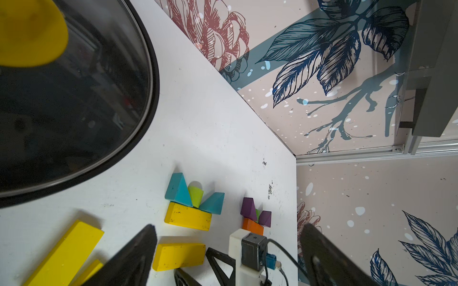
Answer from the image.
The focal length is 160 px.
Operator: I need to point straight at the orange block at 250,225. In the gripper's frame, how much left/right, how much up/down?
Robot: 5.9 centimeters right, 28.7 centimeters down
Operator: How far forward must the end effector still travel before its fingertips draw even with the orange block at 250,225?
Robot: 21.6 centimeters
